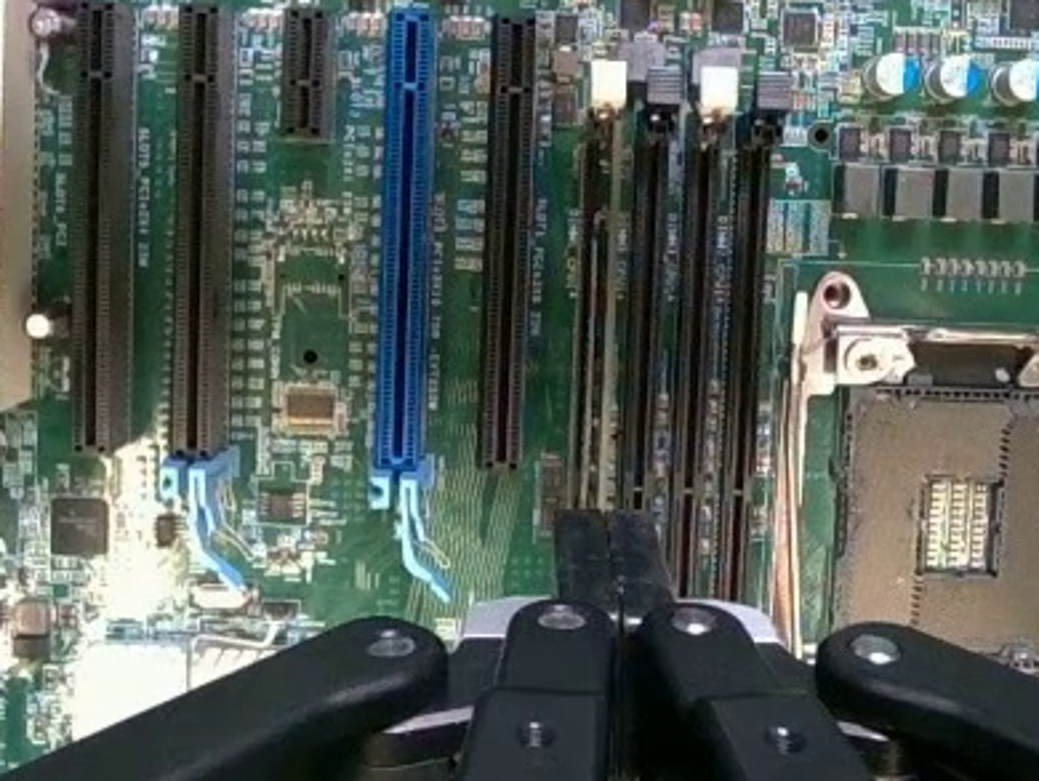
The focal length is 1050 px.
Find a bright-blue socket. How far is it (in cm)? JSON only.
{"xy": [406, 262], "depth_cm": 20.7}
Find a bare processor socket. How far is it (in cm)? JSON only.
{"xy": [965, 502], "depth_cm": 21.5}
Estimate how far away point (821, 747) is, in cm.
8.4
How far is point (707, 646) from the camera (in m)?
0.11
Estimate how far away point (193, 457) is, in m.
0.21
